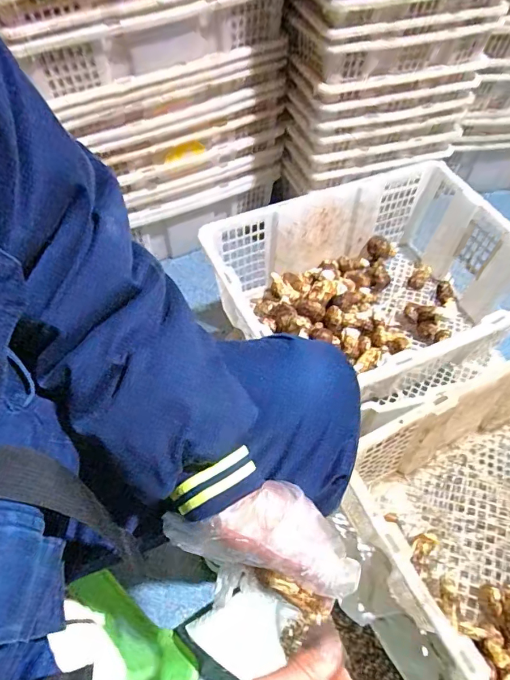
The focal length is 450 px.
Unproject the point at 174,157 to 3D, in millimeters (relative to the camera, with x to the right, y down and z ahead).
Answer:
(-157, -351, 957)

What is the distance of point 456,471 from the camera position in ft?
2.110

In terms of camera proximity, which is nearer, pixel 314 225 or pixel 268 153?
pixel 314 225

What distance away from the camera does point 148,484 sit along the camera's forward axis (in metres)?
0.298

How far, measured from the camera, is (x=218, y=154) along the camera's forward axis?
3.303 feet

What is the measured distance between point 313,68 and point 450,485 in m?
0.789

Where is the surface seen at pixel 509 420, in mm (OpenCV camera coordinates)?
(402, 133, 691)

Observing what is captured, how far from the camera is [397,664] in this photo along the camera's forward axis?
0.549 m

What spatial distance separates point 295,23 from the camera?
36.27 inches

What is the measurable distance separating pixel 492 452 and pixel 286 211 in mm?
503

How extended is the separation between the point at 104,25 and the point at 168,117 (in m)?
0.178

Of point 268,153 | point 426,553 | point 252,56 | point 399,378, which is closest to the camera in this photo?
point 426,553

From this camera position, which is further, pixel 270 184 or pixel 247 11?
pixel 270 184

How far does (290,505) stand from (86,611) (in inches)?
10.75

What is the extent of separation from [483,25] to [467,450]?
2.491 feet

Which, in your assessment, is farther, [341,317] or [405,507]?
[341,317]

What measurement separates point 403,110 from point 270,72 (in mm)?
275

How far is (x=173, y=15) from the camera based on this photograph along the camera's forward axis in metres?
0.817

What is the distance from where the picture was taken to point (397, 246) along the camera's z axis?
0.946 m

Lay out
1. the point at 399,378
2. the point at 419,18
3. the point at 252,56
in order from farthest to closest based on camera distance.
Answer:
the point at 252,56 → the point at 419,18 → the point at 399,378

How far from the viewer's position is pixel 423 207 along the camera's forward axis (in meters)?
0.893

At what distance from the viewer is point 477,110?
111.6 cm

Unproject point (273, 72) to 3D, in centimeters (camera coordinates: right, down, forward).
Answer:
(4.0, -52.1, 97.3)
